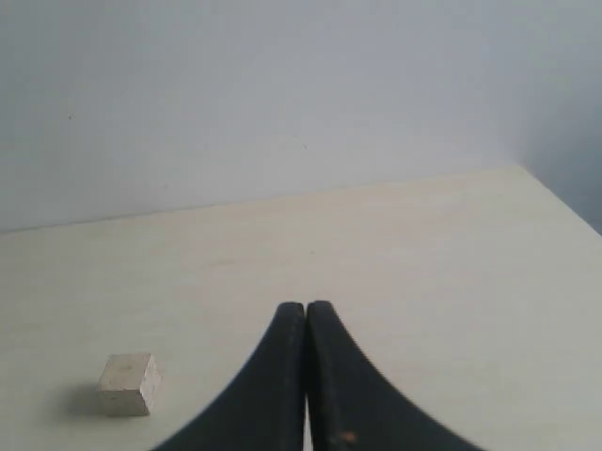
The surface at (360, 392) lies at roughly 8 centimetres from the camera.
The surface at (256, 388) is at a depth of 8 centimetres.
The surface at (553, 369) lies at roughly 42 centimetres from the camera.
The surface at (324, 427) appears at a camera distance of 7 centimetres.
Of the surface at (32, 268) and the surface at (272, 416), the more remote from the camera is the surface at (32, 268).
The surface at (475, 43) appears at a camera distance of 60 centimetres.
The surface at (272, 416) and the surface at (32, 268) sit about 63 centimetres from each other.
